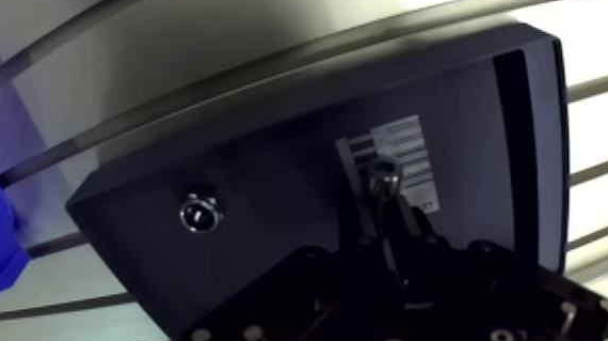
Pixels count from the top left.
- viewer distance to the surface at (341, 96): 13.5 cm
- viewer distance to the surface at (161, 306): 19.9 cm
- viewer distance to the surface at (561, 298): 9.9 cm
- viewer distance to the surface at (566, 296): 9.9 cm
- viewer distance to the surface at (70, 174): 18.6 cm
